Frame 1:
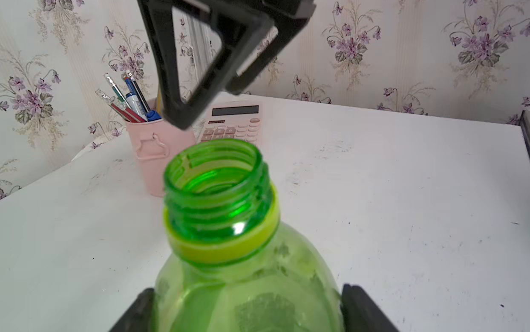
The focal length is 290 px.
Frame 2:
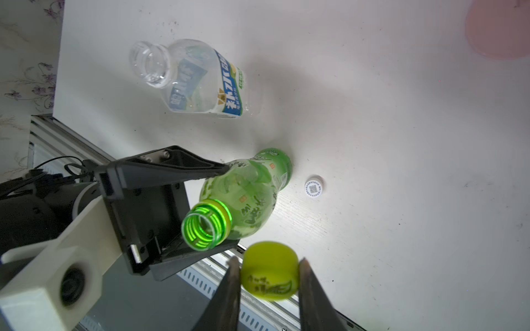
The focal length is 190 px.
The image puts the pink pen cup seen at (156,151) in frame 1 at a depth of 38.6 centimetres.
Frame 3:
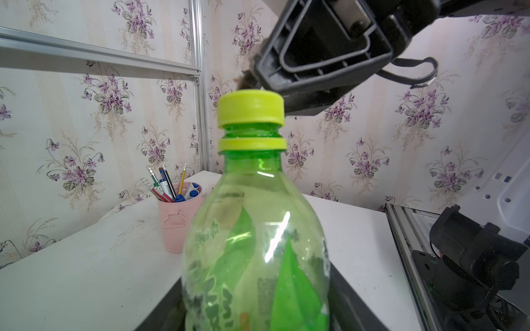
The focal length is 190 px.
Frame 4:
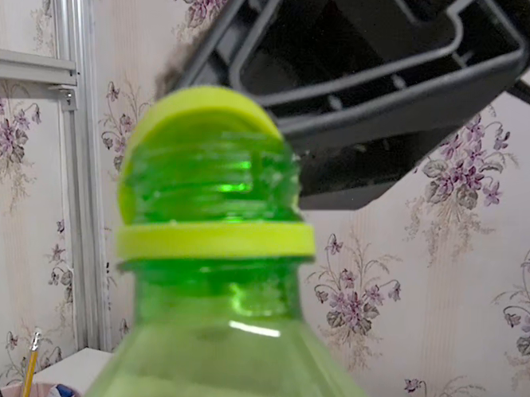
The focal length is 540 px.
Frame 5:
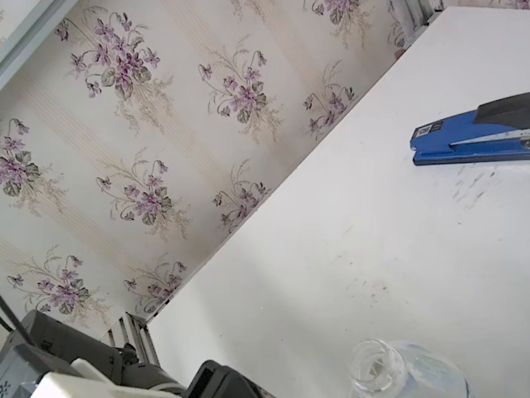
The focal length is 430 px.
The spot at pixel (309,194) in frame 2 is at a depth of 30.9 centimetres.
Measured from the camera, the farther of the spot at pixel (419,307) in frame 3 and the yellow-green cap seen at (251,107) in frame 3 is the spot at pixel (419,307) in frame 3.
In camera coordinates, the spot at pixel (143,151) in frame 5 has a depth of 71.1 centimetres.
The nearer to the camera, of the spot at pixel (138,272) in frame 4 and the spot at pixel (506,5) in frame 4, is the spot at pixel (138,272) in frame 4.
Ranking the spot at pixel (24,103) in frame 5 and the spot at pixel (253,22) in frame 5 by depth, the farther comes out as the spot at pixel (253,22) in frame 5.
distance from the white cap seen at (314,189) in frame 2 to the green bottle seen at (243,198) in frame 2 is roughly 18.5 centimetres
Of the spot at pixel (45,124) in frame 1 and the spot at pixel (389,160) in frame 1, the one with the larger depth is the spot at pixel (45,124) in frame 1.
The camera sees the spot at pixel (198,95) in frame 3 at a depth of 78.1 centimetres.
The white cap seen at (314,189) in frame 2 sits 30.4 centimetres from the camera.
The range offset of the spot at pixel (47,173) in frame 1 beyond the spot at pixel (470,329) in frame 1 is 28.9 centimetres.
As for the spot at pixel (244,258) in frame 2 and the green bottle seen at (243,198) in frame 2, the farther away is the green bottle seen at (243,198) in frame 2.
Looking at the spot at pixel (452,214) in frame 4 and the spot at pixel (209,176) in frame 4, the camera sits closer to the spot at pixel (209,176) in frame 4.
